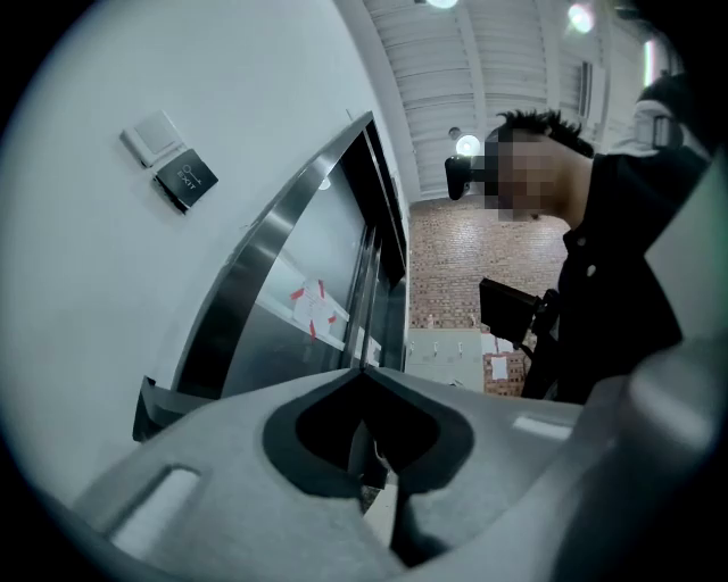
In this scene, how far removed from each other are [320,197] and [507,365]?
9.067 ft

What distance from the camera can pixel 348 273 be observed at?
1226 mm

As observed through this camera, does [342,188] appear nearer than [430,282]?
Yes

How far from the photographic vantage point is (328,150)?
0.57 meters

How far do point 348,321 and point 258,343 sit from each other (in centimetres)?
68.7

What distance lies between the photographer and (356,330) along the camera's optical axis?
113.6 centimetres

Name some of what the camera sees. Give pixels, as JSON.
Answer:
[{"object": "person", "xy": [614, 227]}]

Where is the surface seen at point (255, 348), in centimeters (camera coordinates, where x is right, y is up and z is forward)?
(-36.7, -20.5, 49.5)

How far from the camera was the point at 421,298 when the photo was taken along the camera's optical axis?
276.9 cm

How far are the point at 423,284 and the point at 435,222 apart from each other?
1.84 metres

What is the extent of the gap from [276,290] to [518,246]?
4.00 meters

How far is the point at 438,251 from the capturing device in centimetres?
321.7

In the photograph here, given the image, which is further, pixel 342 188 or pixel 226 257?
pixel 342 188

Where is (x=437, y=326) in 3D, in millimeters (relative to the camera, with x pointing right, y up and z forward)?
(1061, -595, 2407)

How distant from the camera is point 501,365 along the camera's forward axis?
1.79 metres

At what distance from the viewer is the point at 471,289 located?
100.68 inches

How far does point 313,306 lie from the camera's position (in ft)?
2.68

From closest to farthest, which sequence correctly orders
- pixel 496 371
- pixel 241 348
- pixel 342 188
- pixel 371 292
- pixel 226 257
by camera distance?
pixel 226 257, pixel 241 348, pixel 342 188, pixel 371 292, pixel 496 371
